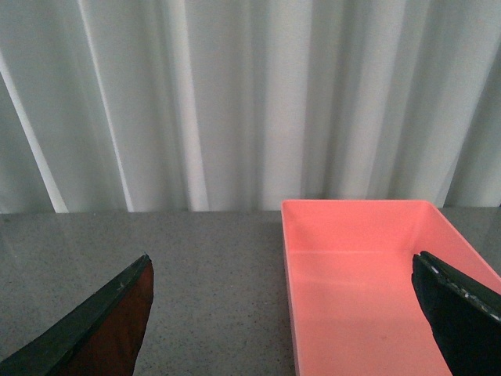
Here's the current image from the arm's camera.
Measured against the claw, the pink bin seen at x=358, y=321 lies right.
Along the tool axis, the pink bin seen at x=358, y=321 sits beyond the tool tip by 205 millimeters.
In the end effector frame, the vertical misalignment between the approach axis and the pink bin seen at x=358, y=321 is 298 millimeters down.
